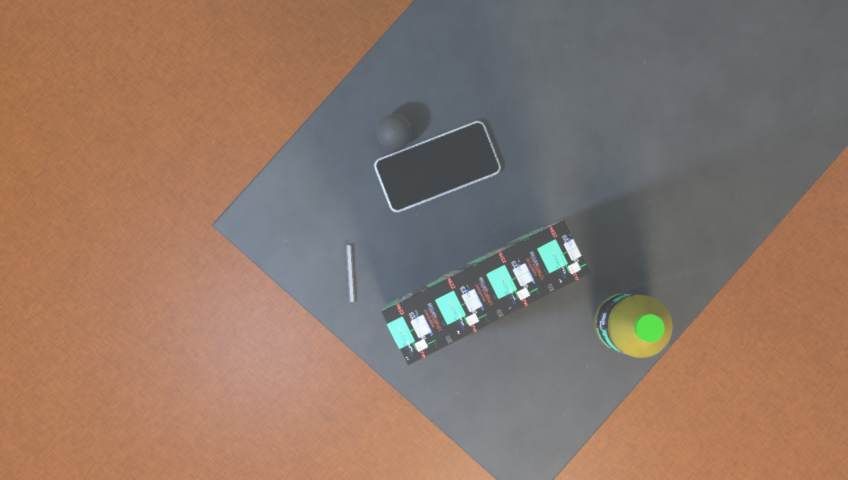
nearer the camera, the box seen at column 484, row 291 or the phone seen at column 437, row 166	The box
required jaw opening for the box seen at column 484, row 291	0.06 m
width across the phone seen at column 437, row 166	0.07 m
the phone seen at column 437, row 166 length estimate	0.14 m
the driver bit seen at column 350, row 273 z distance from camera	1.43 m
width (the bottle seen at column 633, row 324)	0.07 m
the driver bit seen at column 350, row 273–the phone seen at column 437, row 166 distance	0.17 m
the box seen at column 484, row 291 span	0.20 m
